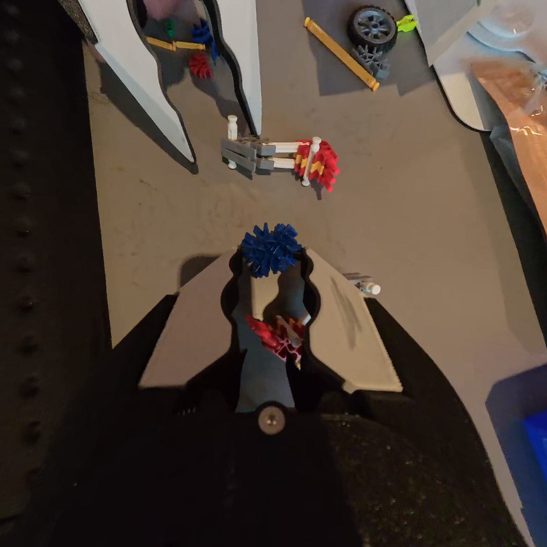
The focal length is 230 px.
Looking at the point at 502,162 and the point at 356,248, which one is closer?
the point at 356,248

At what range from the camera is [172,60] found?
186mm

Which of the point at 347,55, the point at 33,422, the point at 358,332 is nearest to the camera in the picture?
the point at 358,332

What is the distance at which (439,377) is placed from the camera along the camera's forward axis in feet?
0.213

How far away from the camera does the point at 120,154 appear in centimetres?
16.8

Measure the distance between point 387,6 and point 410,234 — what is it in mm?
226

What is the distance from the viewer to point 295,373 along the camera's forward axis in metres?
0.152

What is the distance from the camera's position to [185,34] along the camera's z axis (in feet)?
0.629

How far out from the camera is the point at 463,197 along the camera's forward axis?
0.617 ft

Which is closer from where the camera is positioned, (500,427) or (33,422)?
(33,422)

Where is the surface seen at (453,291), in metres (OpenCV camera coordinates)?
(0.136, 0.013, 0.173)

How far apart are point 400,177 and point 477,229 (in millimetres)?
74

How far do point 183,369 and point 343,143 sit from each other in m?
0.199

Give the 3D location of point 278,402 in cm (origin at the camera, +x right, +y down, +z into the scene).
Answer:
(0.3, 8.3, 14.8)

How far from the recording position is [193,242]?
0.162 m

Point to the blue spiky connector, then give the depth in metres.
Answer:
[269,250], 0.137 metres

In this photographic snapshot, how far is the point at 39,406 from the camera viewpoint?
4.66 inches

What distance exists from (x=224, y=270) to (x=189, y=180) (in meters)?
0.099
